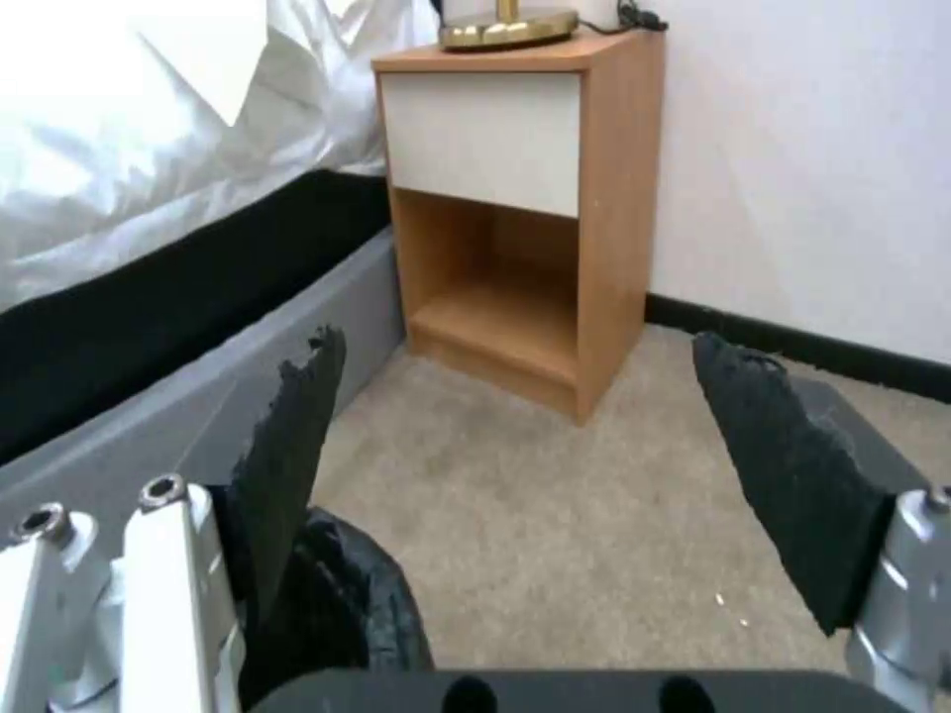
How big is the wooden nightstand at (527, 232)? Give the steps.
Physical span ≈ 49.0 cm
Edges: (396, 244), (653, 221)
Apparent span = √((653 - 396)² + (244 - 221)²) = 258 px
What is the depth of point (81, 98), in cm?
52.9
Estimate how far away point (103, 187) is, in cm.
55.3
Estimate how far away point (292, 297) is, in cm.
80.5
